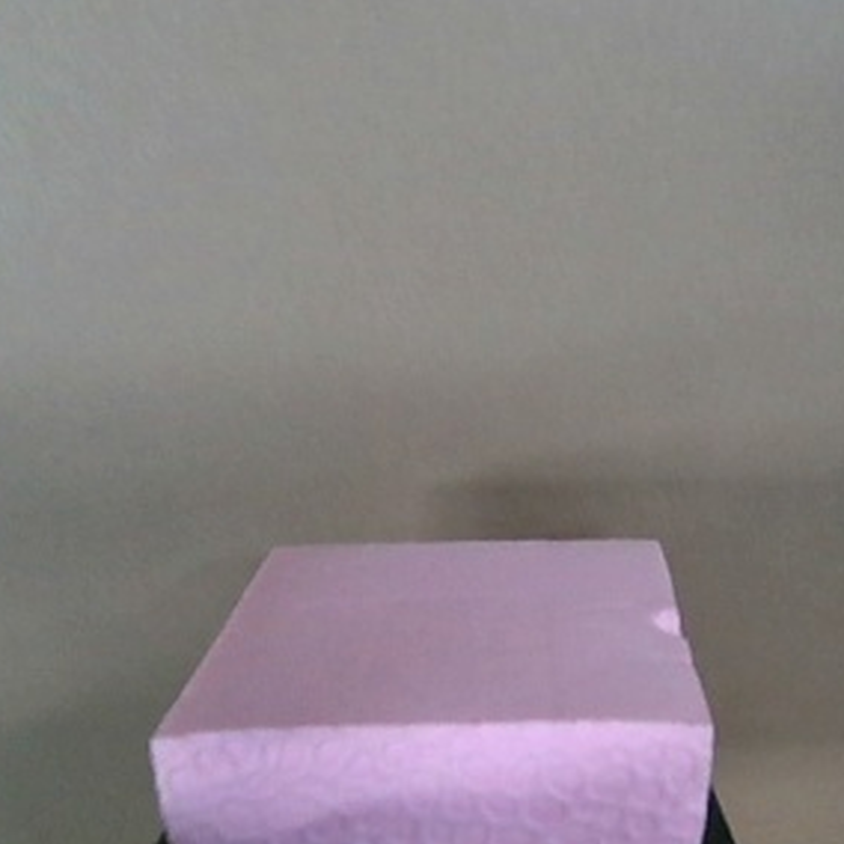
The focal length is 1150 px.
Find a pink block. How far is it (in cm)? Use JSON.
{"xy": [432, 759], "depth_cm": 12.8}
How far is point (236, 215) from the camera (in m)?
0.198
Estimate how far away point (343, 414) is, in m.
0.207
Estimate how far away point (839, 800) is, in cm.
22.6
